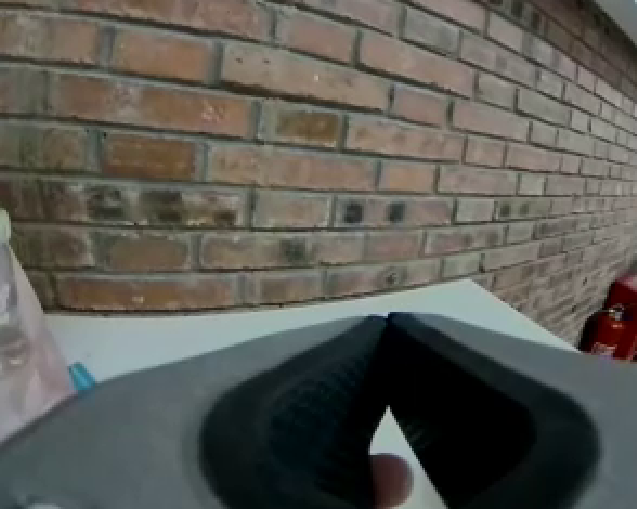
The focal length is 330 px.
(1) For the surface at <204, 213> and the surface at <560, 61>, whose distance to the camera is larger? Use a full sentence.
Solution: Between the surface at <204, 213> and the surface at <560, 61>, the more distant from the lens is the surface at <560, 61>.
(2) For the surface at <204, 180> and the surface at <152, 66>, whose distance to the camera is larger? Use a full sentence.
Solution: Between the surface at <204, 180> and the surface at <152, 66>, the more distant from the lens is the surface at <204, 180>.
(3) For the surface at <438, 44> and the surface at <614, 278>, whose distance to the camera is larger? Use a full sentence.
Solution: Between the surface at <438, 44> and the surface at <614, 278>, the more distant from the lens is the surface at <614, 278>.
